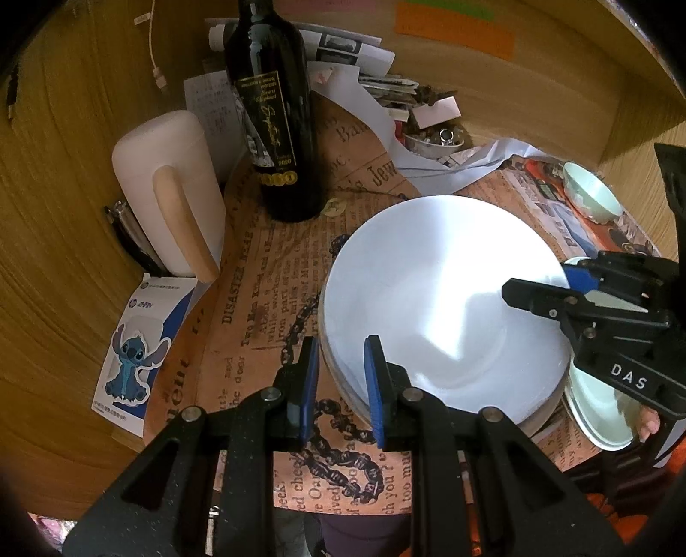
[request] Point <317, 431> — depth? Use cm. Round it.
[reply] 14 centimeters
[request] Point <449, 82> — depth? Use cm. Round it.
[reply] 32 centimeters
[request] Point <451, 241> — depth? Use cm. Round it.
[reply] 17 centimeters
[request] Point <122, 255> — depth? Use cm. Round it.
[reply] 17 centimeters
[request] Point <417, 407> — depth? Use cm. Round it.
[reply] 7 centimeters
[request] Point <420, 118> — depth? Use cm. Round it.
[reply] 31 centimeters
